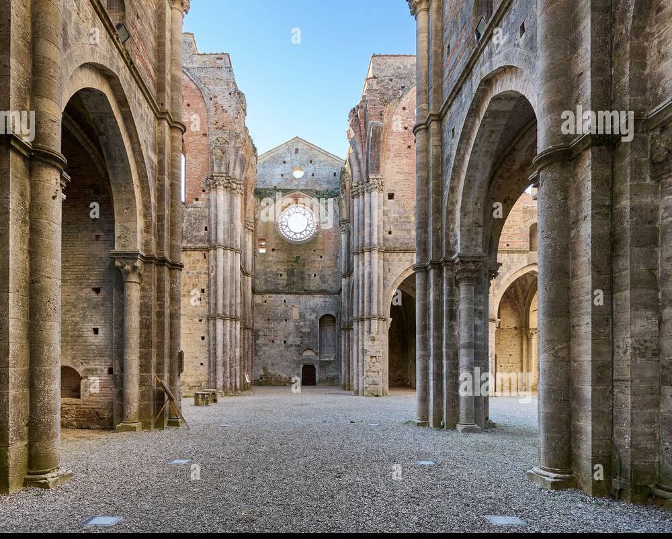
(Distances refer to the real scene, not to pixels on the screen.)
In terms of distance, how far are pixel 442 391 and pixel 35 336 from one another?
33.2 ft

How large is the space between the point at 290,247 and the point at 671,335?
32.1m

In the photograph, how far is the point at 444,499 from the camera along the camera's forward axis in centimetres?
721

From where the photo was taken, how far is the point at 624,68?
22.7 feet

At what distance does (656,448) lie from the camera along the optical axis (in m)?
6.71

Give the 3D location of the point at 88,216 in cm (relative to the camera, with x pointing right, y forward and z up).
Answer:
(-615, 1332, 132)

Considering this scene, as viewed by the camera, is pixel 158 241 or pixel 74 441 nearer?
pixel 74 441

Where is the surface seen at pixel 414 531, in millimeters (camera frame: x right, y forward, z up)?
(788, 5843, -2661)

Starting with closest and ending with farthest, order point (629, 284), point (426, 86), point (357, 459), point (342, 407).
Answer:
point (629, 284) < point (357, 459) < point (426, 86) < point (342, 407)

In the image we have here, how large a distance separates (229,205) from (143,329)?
48.9 ft

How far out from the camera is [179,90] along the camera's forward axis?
50.5 ft

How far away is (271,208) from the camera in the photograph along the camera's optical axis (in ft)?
126

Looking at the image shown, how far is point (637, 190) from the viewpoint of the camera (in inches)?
267

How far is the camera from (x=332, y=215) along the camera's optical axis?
1521 inches

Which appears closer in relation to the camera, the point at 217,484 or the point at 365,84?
the point at 217,484

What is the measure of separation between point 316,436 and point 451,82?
30.3 ft

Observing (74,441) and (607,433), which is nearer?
(607,433)

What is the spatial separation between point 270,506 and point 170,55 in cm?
1260

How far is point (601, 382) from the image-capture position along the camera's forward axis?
23.0ft

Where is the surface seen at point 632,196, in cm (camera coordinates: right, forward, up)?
(348, 679, 88)

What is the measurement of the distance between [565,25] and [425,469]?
6.89 m

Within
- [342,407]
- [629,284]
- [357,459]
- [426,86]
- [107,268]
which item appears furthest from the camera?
[342,407]

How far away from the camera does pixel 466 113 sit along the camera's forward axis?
41.2 ft
